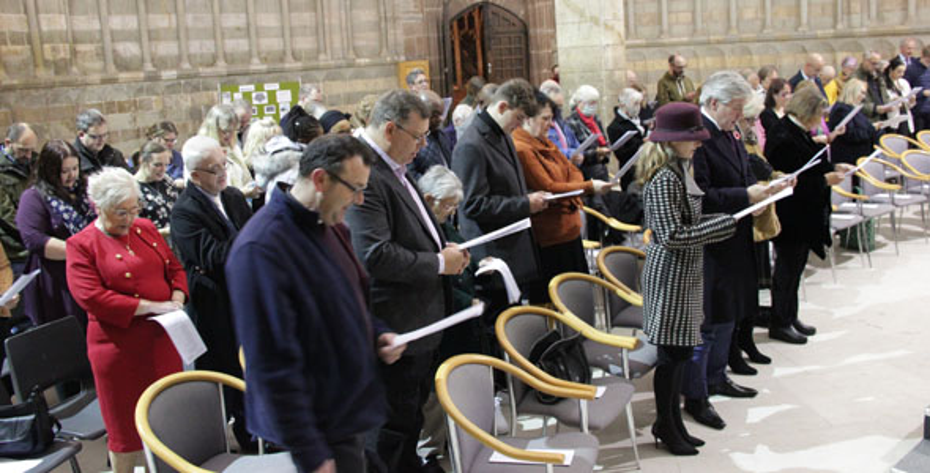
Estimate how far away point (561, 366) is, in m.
3.785
